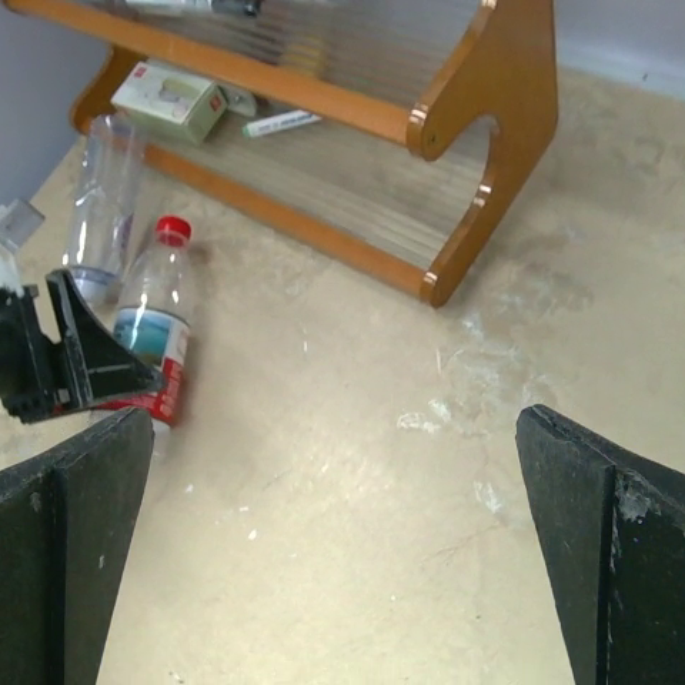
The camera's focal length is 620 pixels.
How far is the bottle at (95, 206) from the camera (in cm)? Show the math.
Real size ≈ 5.4 cm
Opposite edges: (74, 203), (133, 214)
Size in the image = √((133 − 74)² + (214 − 203)²) = 60 px
Depth = focal length × real size ÷ size in the image = 620 × 5.4 ÷ 60 = 55.8 cm
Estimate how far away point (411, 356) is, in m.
0.484
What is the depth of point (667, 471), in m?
0.102
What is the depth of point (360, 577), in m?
0.438
